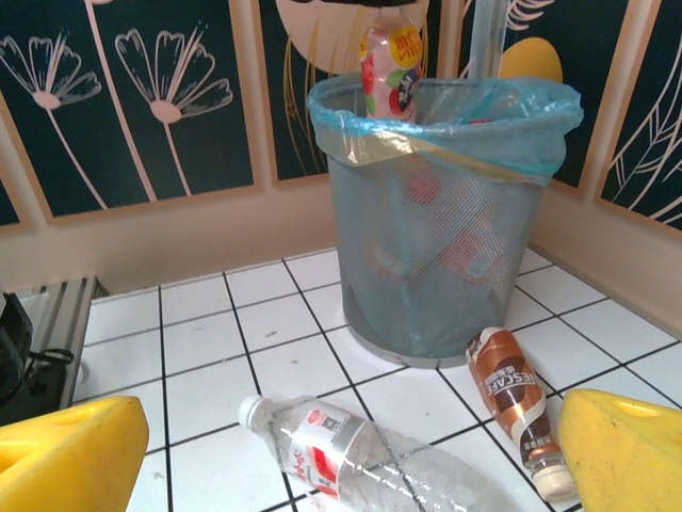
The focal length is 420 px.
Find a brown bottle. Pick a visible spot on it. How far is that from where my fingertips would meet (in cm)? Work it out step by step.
Where the fingertips would meet: at (350, 415), depth ≈ 9.3 cm
Brown bottle: at (510, 399), depth ≈ 39.2 cm
Forward = object depth - fingertip depth = 39.2 - 9.3 = 29.9 cm
Right of the fingertips ≈ 15.7 cm
Down from the fingertips ≈ 9.6 cm
Distance = √(forward² + right² + down²) = √(29.9² + 15.7² + 9.6²) = 35.1 cm
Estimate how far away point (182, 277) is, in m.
0.753
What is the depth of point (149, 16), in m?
0.561
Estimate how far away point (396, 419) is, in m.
0.434
